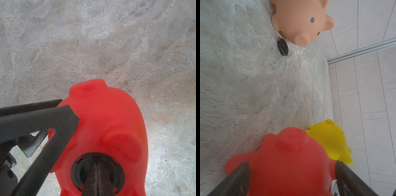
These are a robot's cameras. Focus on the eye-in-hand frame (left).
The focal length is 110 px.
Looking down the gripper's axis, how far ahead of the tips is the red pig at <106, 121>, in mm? approx. 7mm
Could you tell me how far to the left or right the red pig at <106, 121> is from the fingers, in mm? right by 7mm
